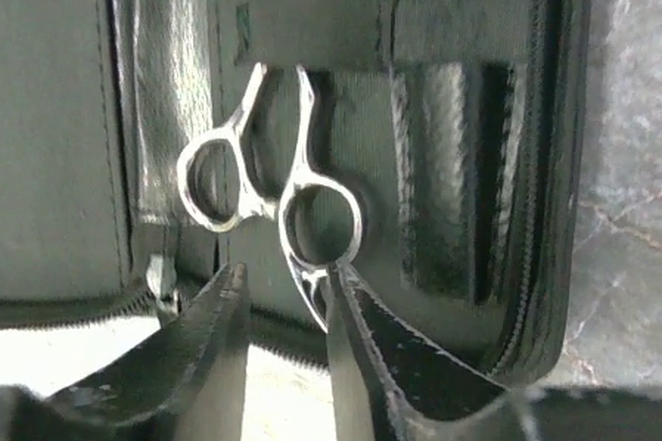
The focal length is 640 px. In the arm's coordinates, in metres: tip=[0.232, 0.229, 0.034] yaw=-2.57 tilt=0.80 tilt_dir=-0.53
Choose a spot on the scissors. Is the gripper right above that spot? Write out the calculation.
Scissors: pixel (304, 139)
Going straight down, the gripper lands at: (314, 258)
Offset right in the image ≈ 0.000 m
Offset up in the image ≈ 0.031 m
Image right, in the arm's axes = (cos(yaw), sin(yaw)) = (cos(-2.57), sin(-2.57)) = (-0.841, -0.541)
Image up, in the arm's axes = (-sin(yaw), cos(yaw)) = (0.541, -0.841)
Move = offset right × image right + offset up × image up = 0.000 × (-0.841, -0.541) + 0.031 × (0.541, -0.841) = (0.017, -0.026) m
New position = tip + move = (0.232, 0.229) + (0.017, -0.026) = (0.249, 0.203) m
Distance to move = √(0.017² + (-0.026)²) = 0.031 m
Lined up (within 0.02 m)? 0.031 ≥ 0.02, so no
